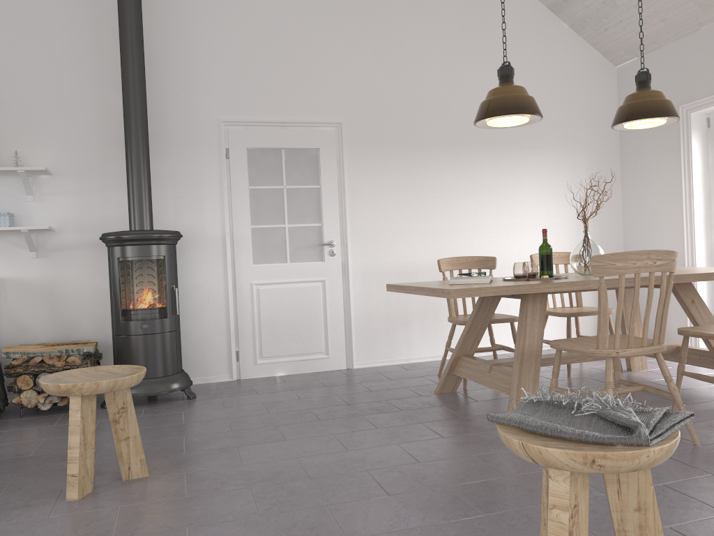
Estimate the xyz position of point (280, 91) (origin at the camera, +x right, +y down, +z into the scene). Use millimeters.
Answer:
(-621, -1438, 5032)

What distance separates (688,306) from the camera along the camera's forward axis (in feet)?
12.3

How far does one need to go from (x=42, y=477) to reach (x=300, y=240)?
275 centimetres

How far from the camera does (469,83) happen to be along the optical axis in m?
5.50

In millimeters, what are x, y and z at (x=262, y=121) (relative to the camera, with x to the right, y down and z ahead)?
(-761, -1181, 4977)

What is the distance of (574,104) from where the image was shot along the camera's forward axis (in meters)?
5.80

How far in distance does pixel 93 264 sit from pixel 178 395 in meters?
1.19

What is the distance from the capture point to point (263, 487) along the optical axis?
100 inches

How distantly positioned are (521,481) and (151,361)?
2681 millimetres

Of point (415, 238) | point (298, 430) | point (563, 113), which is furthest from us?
point (563, 113)

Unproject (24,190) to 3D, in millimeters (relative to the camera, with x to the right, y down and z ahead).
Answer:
(-2430, -562, 4513)

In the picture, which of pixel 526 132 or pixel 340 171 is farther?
pixel 526 132

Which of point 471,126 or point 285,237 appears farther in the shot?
point 471,126

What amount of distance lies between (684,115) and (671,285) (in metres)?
2.98

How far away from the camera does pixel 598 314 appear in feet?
9.23

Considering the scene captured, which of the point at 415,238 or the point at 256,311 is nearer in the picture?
the point at 256,311

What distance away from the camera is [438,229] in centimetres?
542

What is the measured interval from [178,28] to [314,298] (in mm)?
2376

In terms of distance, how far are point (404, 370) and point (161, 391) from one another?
191cm

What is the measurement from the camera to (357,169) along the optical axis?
205 inches

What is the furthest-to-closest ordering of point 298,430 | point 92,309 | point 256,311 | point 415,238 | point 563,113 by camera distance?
point 563,113 > point 415,238 > point 256,311 > point 92,309 > point 298,430

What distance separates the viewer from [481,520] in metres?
2.14

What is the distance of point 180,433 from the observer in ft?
11.3
